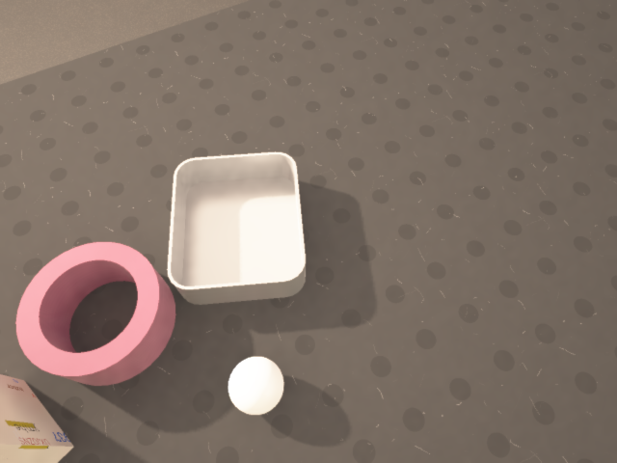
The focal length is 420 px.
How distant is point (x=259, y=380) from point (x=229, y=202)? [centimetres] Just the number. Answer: 18.9
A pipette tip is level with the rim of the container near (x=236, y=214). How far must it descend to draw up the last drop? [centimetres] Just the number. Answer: 3.8
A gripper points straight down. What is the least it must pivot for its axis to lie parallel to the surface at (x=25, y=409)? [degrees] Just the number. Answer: 0
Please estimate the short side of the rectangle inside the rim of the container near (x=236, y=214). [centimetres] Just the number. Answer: 11.2
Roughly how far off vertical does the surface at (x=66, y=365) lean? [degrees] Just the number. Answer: 90
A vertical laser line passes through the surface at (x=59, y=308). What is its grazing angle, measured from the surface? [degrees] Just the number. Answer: 0
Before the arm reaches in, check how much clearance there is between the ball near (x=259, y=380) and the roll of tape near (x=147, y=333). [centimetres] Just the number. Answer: 6.8
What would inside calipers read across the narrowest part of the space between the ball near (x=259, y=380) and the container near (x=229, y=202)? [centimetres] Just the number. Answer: 5.6
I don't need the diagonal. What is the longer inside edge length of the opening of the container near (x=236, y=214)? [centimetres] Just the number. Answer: 13.0
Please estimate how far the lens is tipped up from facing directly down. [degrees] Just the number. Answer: 28
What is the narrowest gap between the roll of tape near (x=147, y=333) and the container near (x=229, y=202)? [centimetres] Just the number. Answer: 0.7
